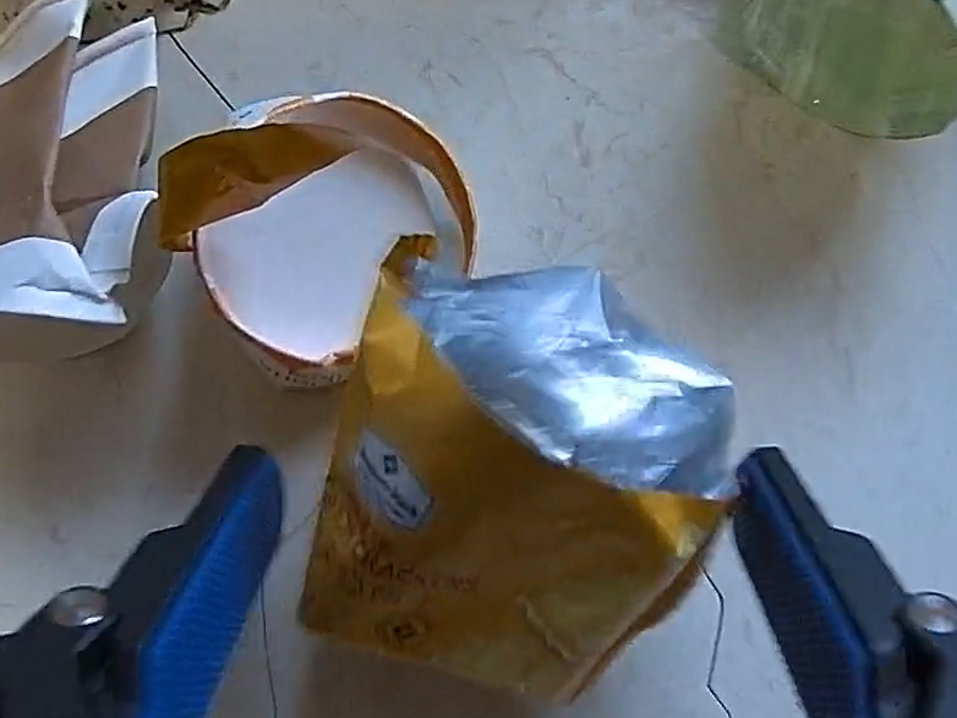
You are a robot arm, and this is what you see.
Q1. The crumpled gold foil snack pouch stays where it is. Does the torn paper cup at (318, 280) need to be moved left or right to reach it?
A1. Right.

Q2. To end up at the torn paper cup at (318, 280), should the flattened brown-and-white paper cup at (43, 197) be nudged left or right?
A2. Right.

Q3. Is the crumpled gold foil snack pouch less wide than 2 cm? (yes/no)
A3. No.

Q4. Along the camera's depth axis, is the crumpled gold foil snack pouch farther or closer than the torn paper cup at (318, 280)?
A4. Closer.

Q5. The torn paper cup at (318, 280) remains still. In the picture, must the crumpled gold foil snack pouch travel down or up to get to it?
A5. Up.

